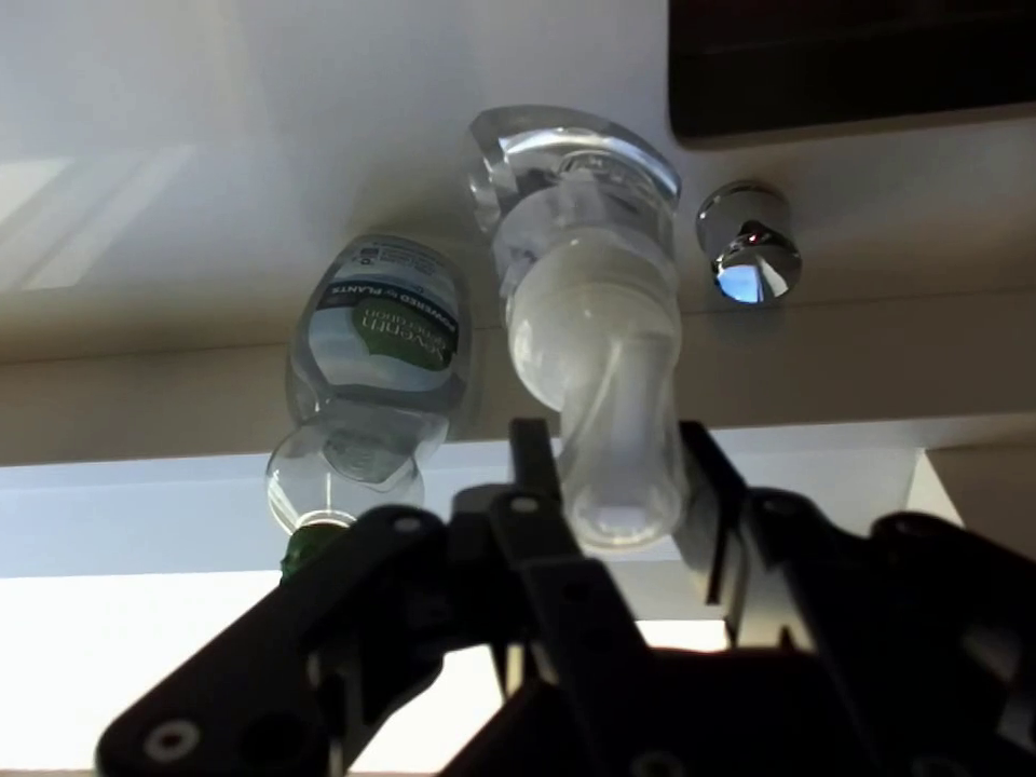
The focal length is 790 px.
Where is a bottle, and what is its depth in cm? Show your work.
Position in the image: (381, 341)
Edge pixels: (288, 398), (447, 428)
Apparent span = sqrt((447 - 288)^2 + (428 - 398)^2) = 162 px
Real span: about 7.5 cm
Depth = focal length * real span / apparent span = 790 * 7.5 / 162 = 36.6 cm
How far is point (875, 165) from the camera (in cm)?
39.8
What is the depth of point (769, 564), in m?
0.112
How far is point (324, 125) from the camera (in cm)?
40.8
